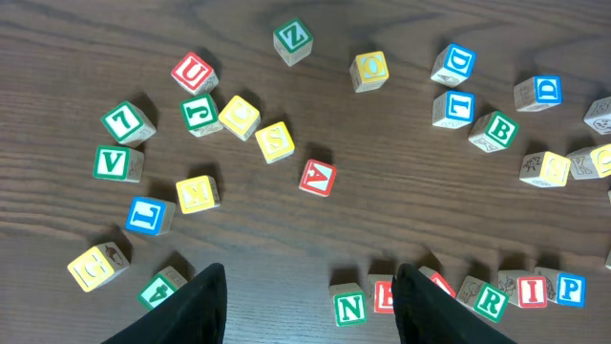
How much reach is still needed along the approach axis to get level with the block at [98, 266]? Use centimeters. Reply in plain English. In the gripper's forward direction, the gap from the tips to the block at [98, 266] measures 14 cm.
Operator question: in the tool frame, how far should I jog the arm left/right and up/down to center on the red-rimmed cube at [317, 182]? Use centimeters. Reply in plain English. To line the gripper up with the red-rimmed cube at [317, 182] in its own frame, it should move 1 cm right and 7 cm down.
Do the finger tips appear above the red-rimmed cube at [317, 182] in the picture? No.
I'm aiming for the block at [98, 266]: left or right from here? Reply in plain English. The block at [98, 266] lies to the gripper's left.
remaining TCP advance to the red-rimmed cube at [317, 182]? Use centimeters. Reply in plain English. Counting only the direction the gripper points, the red-rimmed cube at [317, 182] is ahead of the jaw tips by 19 cm.
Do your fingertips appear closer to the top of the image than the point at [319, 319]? Yes.
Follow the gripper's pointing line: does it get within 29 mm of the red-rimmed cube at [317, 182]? No
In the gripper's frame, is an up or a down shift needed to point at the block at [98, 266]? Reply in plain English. For pointing at the block at [98, 266], the required vertical shift in the gripper's frame is down.
